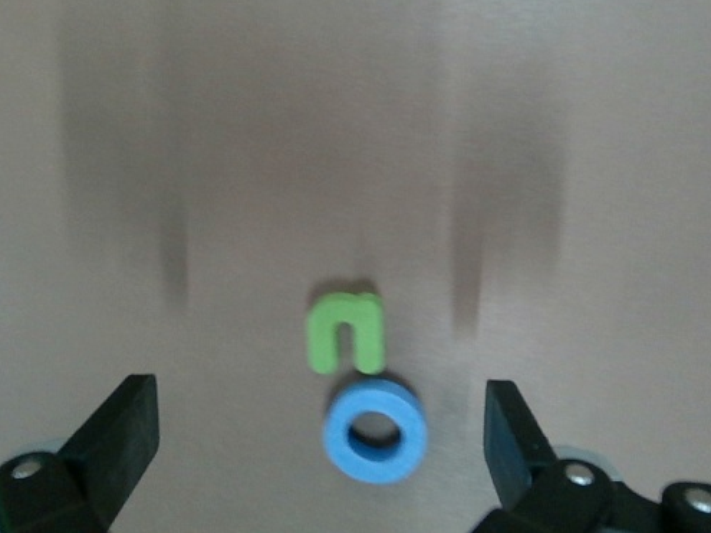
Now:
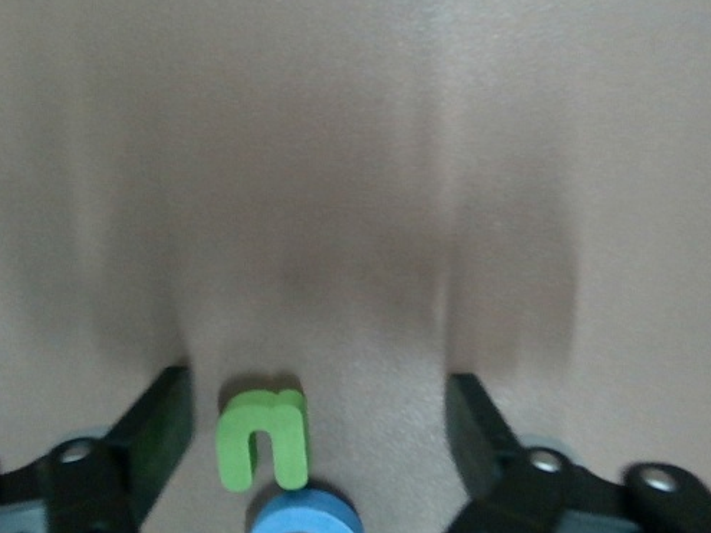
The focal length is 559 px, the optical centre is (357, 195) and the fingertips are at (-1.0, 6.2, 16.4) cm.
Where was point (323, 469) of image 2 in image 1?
[394, 361]
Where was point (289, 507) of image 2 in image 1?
[365, 389]
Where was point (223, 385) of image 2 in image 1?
[310, 287]
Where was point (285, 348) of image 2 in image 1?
[364, 258]
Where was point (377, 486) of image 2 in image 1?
[438, 379]
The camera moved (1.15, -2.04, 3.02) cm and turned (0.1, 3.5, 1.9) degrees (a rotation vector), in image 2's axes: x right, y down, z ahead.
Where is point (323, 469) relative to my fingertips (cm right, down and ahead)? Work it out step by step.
Same point in image 1: (394, 361)
Lens distortion: small
With the camera's turn undone = (394, 361) rotated by (-0.1, -3.5, -1.9) degrees = (365, 361)
Disparity in y = 361 - 469 = -108 px
Pixels from centre = 361 - 195 = 166 px
Depth = (focal length · move down - pixels from centre · move ahead) / disparity = (559 · (-2.04) - 166 · 3.02) / (-108) = (-1140.36 - 501.32) / (-108) = -1641.68 / (-108) = 15.2 cm
Right of the camera = (x - centre x) · depth / focal length = (323 - 357) · 15.2 / 559 = -0.9 cm
Down from the camera = (y - centre y) · depth / focal length = (469 - 195) · 15.2 / 559 = 7.5 cm
Offset = (right, down, depth) - fingertips = (-0.9, 7.5, 15.2) - (-1.0, 6.2, 16.4) = (0.1, 1.3, -1.2) cm
Would closing now pinch that exact spot? maybe
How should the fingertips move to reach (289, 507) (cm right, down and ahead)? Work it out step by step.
Same point in image 1: (365, 389)
Lens distortion: small
With the camera's turn undone = (365, 389) rotated by (-0.1, -3.5, -1.9) degrees = (337, 390)
Disparity in y = 390 - 507 = -117 px
Pixels from centre = 390 - 195 = 195 px
Depth = (focal length · move down - pixels from centre · move ahead) / disparity = (559 · (-2.04) - 195 · 3.02) / (-117) = (-1140.36 - 588.9) / (-117) = -1729.26 / (-117) = 14.8 cm
Right of the camera = (x - centre x) · depth / focal length = (289 - 357) · 14.8 / 559 = -1.8 cm
Down from the camera = (y - centre y) · depth / focal length = (507 - 195) · 14.8 / 559 = 8.3 cm
Offset = (right, down, depth) - fingertips = (-1.8, 8.3, 14.8) - (-1.0, 6.2, 16.4) = (-0.8, 2.1, -1.6) cm
Would closing now pinch that exact spot? no
